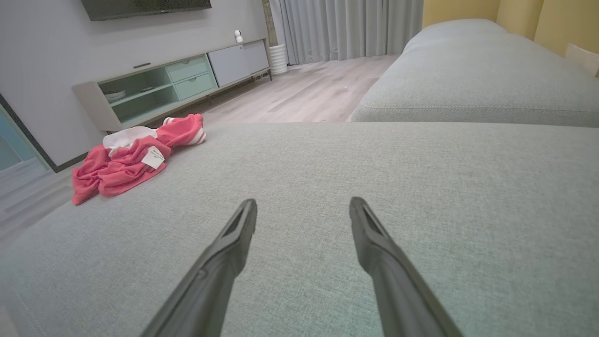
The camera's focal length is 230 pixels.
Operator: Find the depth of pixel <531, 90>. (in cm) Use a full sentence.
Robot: In camera coordinates, pixel <531, 90> has a depth of 45.9 cm.
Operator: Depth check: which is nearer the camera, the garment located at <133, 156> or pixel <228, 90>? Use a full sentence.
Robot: Of the two, the garment located at <133, 156> and pixel <228, 90>, the one nearest the camera is the garment located at <133, 156>.
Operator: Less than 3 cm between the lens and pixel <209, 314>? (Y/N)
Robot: N
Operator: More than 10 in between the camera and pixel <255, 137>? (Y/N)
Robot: Y
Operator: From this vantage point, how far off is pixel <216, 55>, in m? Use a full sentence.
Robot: Along the camera's viewing axis, pixel <216, 55> is 2.266 m out.
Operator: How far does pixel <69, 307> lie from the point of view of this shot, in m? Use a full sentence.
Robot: Along the camera's viewing axis, pixel <69, 307> is 0.215 m out.
